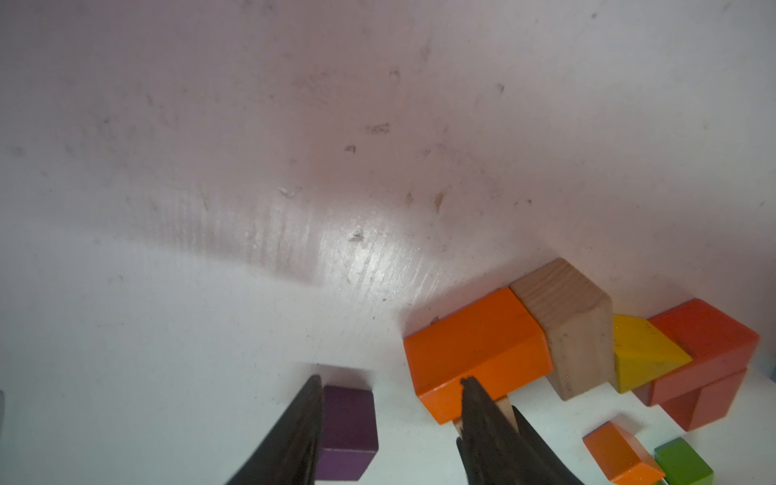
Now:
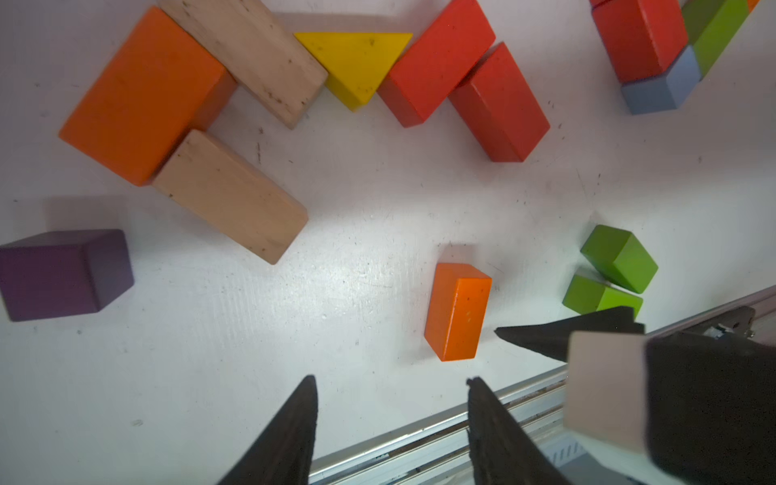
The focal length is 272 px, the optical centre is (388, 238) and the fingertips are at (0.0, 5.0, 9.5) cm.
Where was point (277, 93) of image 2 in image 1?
[572, 386]
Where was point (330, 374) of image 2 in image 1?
out of view
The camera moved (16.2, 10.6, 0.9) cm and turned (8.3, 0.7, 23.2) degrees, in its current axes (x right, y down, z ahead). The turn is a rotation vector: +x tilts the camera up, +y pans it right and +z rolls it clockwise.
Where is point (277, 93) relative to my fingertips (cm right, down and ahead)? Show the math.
Same point in image 1: (572, 386)
Lens distortion: small
Without the rotation = (572, 386) rotated by (-8.3, -0.7, -23.2) degrees = (634, 346)
Parallax in x = 634 - 277 = 357 px
Pixels from centre = 634 - 388 = 246 px
Depth = (focal length * move right - pixels from centre * move ahead) / parallax = (272 * 16.2 - 246 * 0.9) / 357 = (4406.4 - 221.4) / 357 = 4185 / 357 = 11.7 cm
Right of the camera: about -4.8 cm
Down from the camera: about -5.8 cm
From the fingertips = (right, down, depth) - fingertips = (-4.8, -5.8, 11.7) - (0.0, 5.0, 9.5) = (-4.8, -10.8, 2.2) cm
If I closed now, would that point be between the fingertips? no
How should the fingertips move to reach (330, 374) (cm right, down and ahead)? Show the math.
Same point in image 1: out of view, so can't triangulate
Estimated depth: about 19.5 cm
Right of the camera: about -4.2 cm
Down from the camera: about 9.2 cm
From the fingertips = (right, down, depth) - fingertips = (-4.2, 9.2, 19.5) - (0.0, 5.0, 9.5) = (-4.2, 4.2, 10.0) cm
If I closed now, would that point be between the fingertips? no
